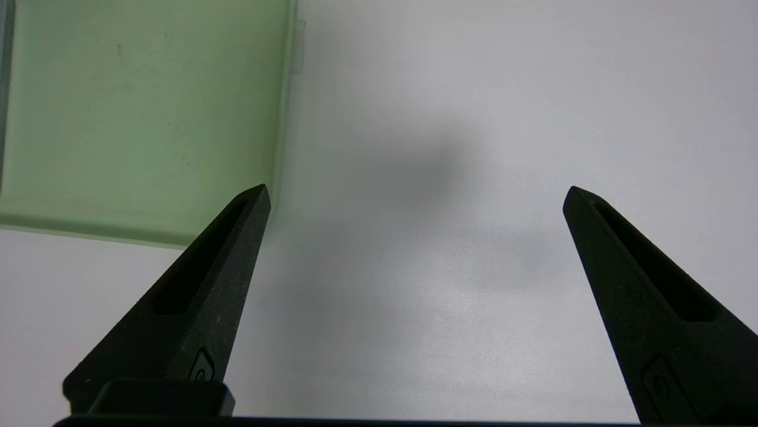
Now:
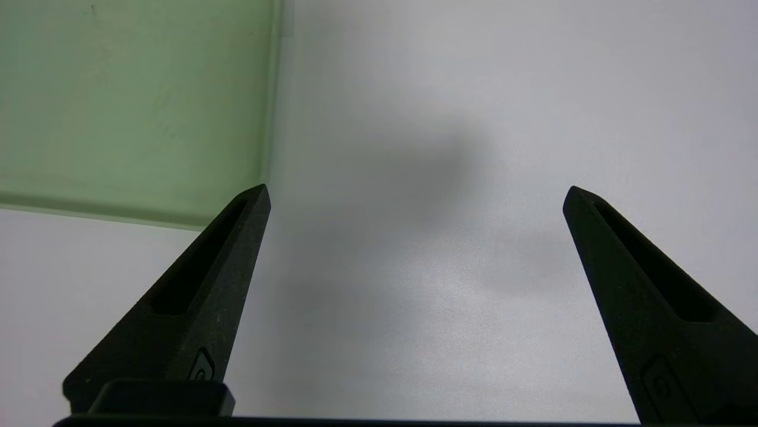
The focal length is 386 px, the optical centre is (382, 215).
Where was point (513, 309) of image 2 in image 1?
[509, 309]
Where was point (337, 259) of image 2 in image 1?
[335, 263]
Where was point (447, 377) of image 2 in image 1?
[446, 377]
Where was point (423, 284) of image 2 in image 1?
[420, 286]
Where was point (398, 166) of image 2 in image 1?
[392, 171]
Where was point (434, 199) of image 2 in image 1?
[429, 203]
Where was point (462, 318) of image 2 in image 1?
[458, 319]
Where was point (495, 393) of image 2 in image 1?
[493, 392]
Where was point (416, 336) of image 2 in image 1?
[414, 337]
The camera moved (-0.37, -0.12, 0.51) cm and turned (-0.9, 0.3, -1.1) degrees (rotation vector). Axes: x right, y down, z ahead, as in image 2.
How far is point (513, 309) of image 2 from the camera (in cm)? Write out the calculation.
Match in image 1: (509, 309)
Lens distortion: small
With the camera's turn undone = (509, 309) rotated by (0.9, -0.3, 1.1) degrees = (505, 305)
Shift in x = 505 - 513 = -8 px, too small to triangulate
Depth ≈ 21.9 cm
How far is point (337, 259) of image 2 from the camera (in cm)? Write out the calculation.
Match in image 1: (335, 263)
Lens distortion: small
With the camera's turn undone = (335, 263) rotated by (0.9, -0.3, 1.1) degrees = (332, 256)
Shift in x = 332 - 337 = -5 px, too small to triangulate
Depth ≈ 22.1 cm
